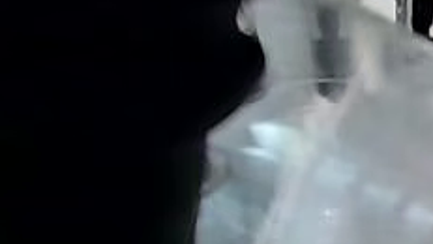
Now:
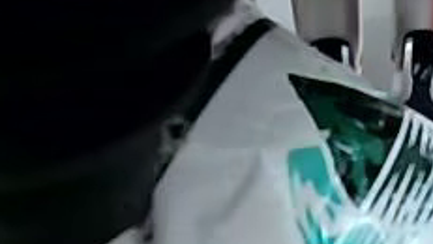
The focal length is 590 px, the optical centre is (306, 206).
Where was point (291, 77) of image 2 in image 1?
moved
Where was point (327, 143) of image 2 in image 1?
moved
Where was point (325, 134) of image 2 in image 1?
moved
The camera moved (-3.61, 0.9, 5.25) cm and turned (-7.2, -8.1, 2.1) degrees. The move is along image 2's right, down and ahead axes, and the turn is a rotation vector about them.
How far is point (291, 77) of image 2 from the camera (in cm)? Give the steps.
Same point in image 1: it moved, so can't triangulate
Estimated depth ≈ 9.3 cm
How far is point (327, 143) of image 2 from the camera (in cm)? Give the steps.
Same point in image 1: it moved, so can't triangulate
Estimated depth ≈ 9.0 cm
